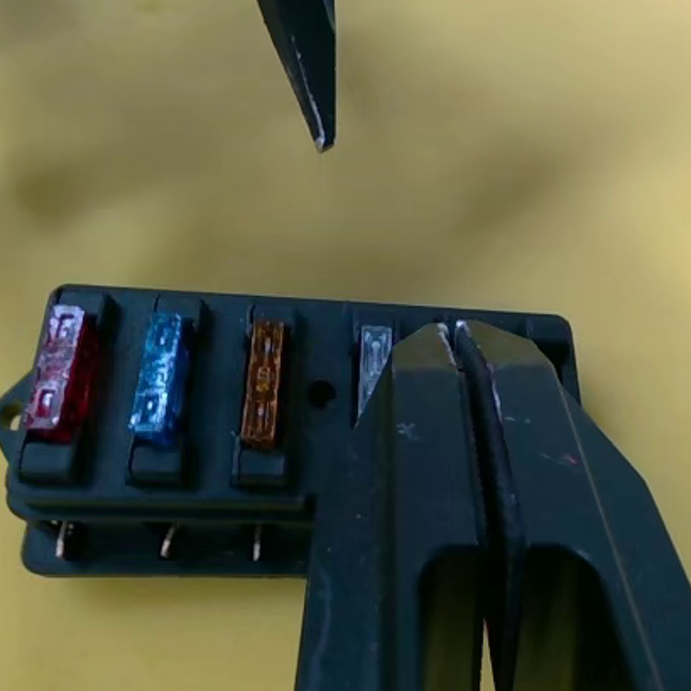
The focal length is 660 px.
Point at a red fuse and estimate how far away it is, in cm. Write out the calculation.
Location: (66, 362)
Opposite edges: (49, 441), (80, 308)
Size in the image = √((80 - 49)² + (441 - 308)²) = 137 px
Physical size ≈ 2.3 cm
Distance = focal length × physical size / size in the image = 660 × 2.3 / 137 = 11.1 cm
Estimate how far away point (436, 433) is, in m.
0.066
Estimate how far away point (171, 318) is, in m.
0.115
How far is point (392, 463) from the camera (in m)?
0.063
